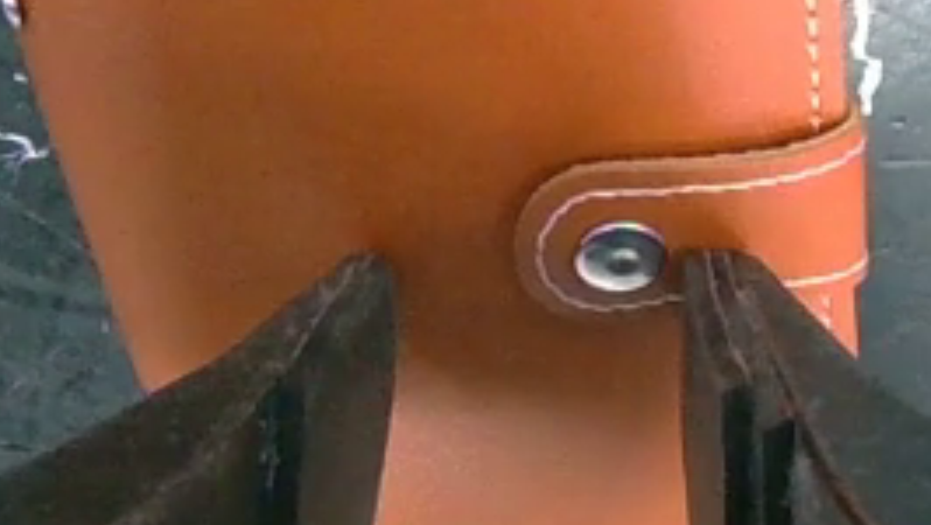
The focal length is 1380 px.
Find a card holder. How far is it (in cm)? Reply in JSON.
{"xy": [488, 22], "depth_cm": 13.2}
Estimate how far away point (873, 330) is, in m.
0.174
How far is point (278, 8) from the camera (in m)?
0.130
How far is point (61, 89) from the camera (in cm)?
13.4
